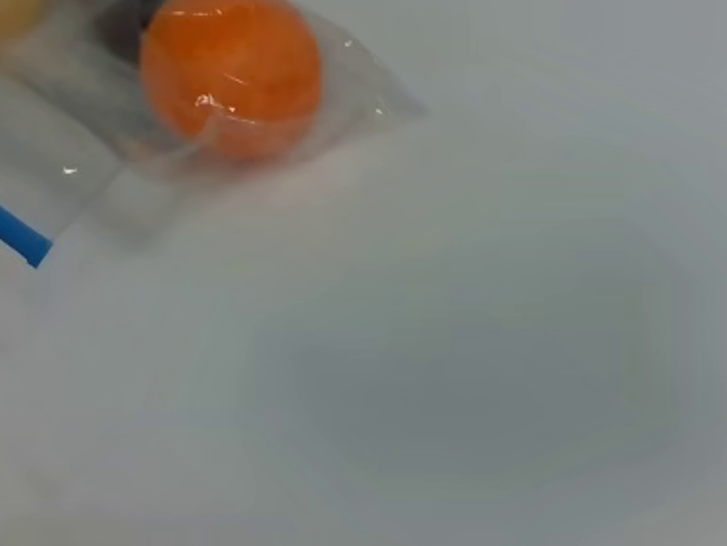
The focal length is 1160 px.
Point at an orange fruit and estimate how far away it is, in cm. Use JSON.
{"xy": [228, 66], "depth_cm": 47.9}
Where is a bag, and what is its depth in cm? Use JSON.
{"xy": [89, 41], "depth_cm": 56.3}
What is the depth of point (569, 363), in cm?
42.0
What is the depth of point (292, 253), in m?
0.47
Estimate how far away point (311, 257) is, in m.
0.47
